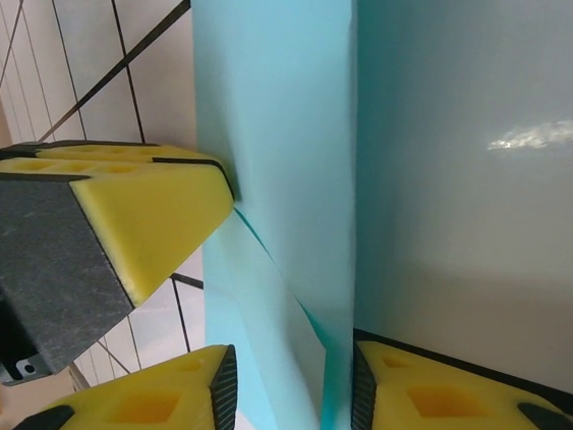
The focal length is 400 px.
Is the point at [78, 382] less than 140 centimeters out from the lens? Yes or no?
Yes
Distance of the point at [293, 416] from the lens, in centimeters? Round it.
Its depth is about 13 centimeters.
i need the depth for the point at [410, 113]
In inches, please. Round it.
3 inches or so.
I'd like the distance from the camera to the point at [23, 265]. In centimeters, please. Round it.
About 10 centimeters from the camera.
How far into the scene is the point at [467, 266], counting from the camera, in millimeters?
It's 74 millimeters away.
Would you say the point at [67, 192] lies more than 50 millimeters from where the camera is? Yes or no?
Yes
